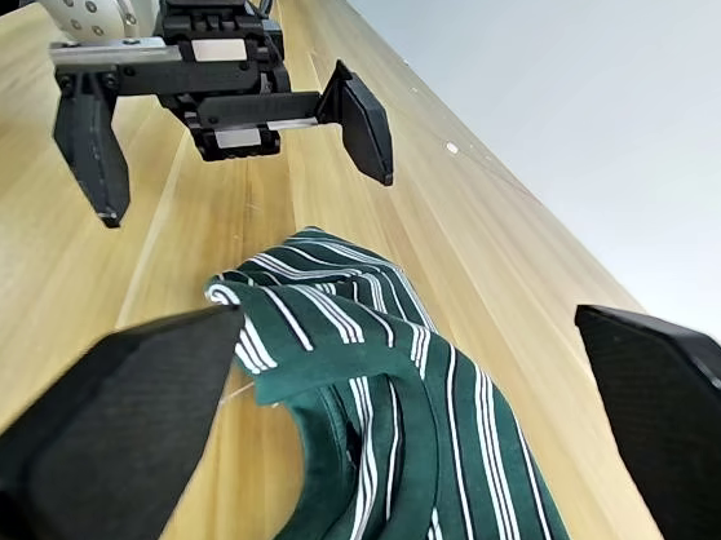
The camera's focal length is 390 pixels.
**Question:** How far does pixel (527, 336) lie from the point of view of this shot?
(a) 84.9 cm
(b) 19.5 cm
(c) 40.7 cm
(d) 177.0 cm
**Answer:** (c)

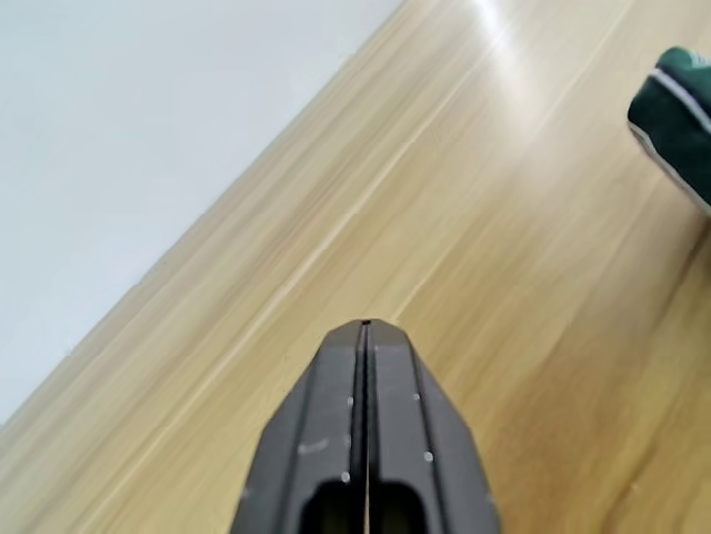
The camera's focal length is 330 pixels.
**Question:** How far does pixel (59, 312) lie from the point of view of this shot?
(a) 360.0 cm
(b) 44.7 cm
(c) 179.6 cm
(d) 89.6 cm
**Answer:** (b)

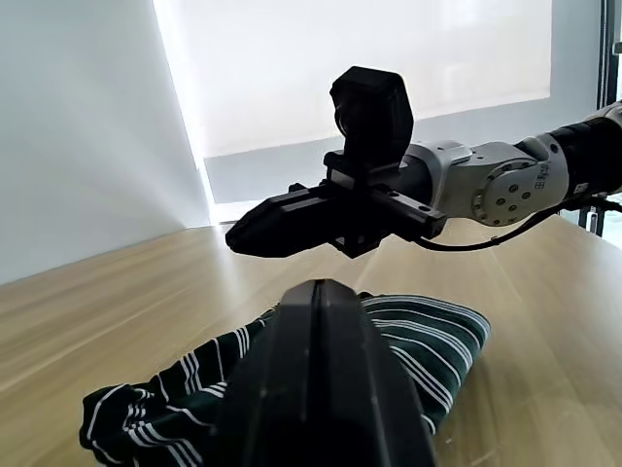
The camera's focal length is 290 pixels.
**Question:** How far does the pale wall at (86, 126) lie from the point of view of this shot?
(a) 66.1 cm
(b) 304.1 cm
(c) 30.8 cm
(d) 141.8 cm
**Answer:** (a)

